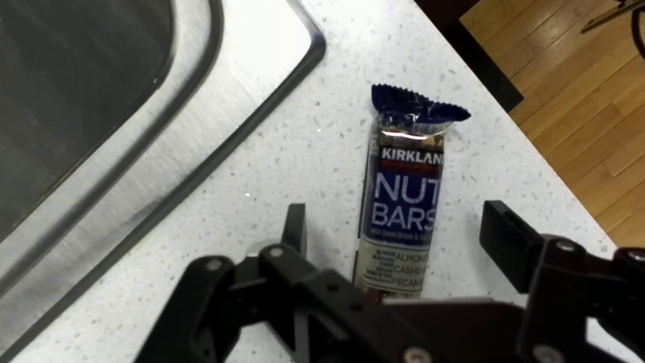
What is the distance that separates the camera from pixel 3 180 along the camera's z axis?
0.331m

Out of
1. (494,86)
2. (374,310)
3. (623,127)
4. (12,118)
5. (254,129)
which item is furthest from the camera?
(623,127)

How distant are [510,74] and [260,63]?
0.994 m

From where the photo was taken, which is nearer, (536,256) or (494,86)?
(536,256)

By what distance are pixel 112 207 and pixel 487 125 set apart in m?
0.196

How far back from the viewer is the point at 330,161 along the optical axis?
0.186 metres

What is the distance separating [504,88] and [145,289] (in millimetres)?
950

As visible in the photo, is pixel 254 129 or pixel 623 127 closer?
pixel 254 129

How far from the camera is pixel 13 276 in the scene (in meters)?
0.202

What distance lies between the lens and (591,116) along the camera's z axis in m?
0.997

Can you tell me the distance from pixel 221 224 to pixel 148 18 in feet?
0.682

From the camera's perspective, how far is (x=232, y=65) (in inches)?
7.03

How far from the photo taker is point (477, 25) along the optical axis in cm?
97.6

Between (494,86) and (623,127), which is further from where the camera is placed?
(623,127)

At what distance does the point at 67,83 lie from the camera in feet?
1.029

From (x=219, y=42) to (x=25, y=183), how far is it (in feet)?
0.899

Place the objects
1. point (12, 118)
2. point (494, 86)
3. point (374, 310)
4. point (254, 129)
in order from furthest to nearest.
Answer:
point (494, 86), point (12, 118), point (254, 129), point (374, 310)

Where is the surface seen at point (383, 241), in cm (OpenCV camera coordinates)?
(2.7, 3.0, 17.2)

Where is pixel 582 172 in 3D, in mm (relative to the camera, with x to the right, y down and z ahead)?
(711, -14, 1020)

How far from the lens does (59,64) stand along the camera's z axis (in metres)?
0.312

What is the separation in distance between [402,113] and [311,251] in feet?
0.277

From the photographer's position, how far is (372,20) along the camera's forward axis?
0.176 meters

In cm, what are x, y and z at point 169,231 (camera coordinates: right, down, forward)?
(-8.3, 2.9, 19.6)
